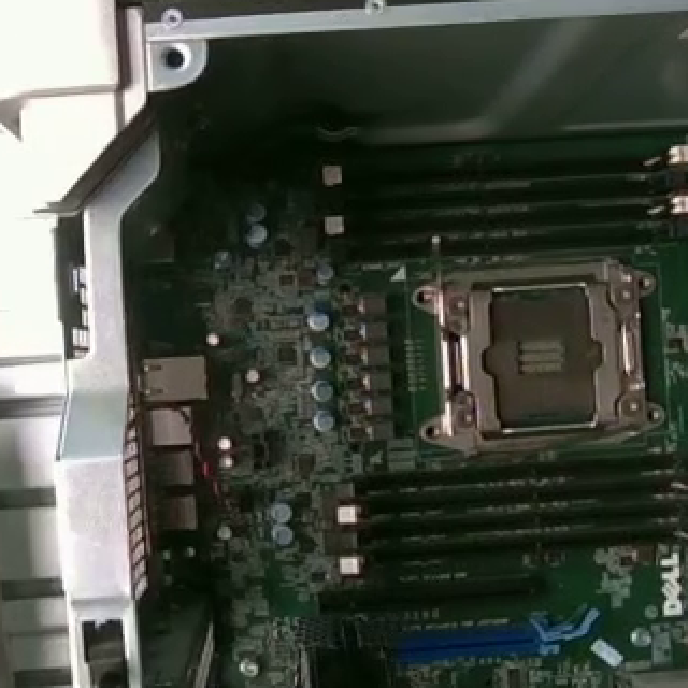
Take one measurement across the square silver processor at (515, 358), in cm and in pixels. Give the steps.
Actual size ≈ 8.4 cm
Endpoints: (441, 363), (641, 350)
Apparent size = √((641 - 441)² + (363 - 350)²) = 200 px
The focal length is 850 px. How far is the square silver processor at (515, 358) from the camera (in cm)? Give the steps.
Depth = focal length × actual size / apparent size = 850 × 8.4 / 200 = 35.7 cm
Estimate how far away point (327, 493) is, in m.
0.348
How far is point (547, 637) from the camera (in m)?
0.343
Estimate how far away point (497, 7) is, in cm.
20.8
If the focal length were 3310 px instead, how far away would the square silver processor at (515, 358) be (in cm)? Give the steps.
Depth = focal length × actual size / apparent size = 3310 × 8.4 / 200 = 139.0 cm
